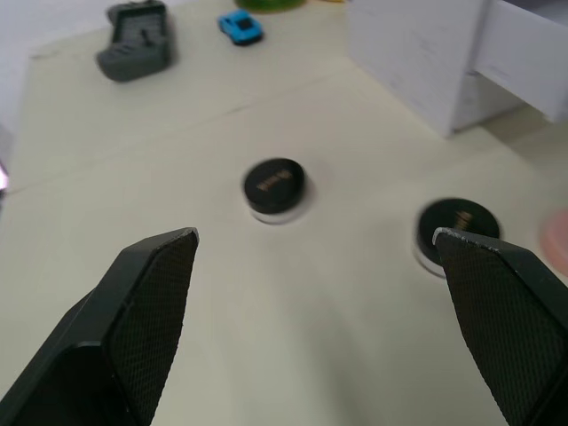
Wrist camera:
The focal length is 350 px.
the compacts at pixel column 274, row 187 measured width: 5 cm.
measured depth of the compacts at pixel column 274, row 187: 28 cm.
